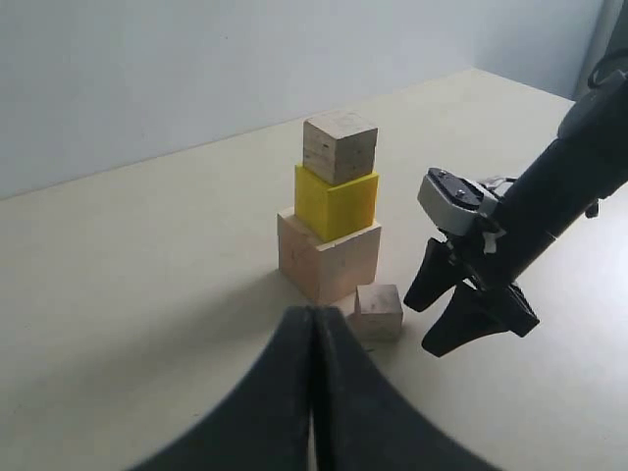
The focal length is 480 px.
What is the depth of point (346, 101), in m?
0.955
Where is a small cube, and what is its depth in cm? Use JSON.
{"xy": [339, 137], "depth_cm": 42.0}
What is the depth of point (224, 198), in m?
0.678
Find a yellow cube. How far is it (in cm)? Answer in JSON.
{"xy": [340, 210], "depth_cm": 46.3}
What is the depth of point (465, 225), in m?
0.379
